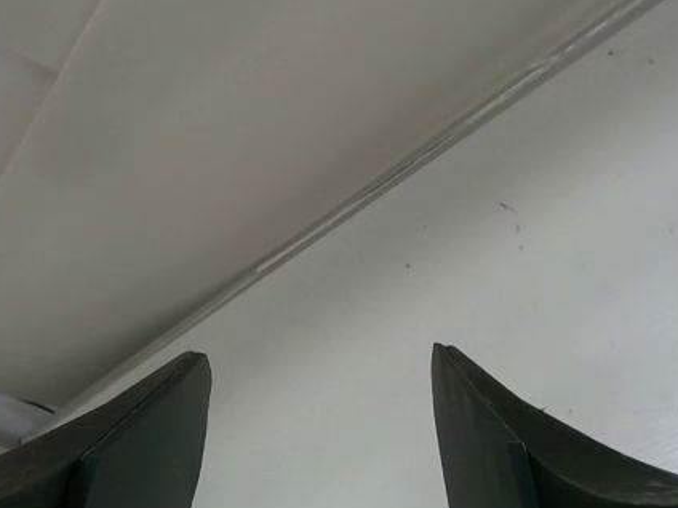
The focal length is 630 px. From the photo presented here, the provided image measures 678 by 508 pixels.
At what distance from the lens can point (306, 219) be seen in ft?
2.538

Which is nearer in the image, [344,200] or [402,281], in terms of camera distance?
[402,281]

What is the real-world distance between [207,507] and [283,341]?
0.590 feet

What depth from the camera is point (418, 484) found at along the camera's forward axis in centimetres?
47.1

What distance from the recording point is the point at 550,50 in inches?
25.17

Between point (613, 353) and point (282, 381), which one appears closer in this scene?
point (613, 353)

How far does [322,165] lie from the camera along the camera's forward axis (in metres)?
0.712

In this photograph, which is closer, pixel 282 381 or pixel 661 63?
pixel 661 63

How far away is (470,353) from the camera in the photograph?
502 mm

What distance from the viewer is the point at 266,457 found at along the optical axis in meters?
0.586

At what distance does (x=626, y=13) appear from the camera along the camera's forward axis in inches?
23.47

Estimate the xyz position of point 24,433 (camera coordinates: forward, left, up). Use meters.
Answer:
(1.014, 0.512, -0.293)

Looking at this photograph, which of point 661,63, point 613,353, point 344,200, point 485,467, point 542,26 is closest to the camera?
point 485,467

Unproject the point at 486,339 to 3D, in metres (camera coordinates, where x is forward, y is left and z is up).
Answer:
(0.501, -0.118, -0.068)

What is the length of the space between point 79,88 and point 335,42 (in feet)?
0.791

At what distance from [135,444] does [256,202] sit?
2.141 ft

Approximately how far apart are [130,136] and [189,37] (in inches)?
4.99

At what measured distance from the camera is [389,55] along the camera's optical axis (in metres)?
0.624

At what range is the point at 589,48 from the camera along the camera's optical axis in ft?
1.985

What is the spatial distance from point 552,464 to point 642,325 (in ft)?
1.287

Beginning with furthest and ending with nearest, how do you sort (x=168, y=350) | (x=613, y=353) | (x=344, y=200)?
1. (x=168, y=350)
2. (x=344, y=200)
3. (x=613, y=353)

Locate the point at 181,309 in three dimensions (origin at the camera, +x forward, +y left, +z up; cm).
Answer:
(87.9, 21.9, -7.7)

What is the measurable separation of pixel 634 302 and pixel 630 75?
0.226 m
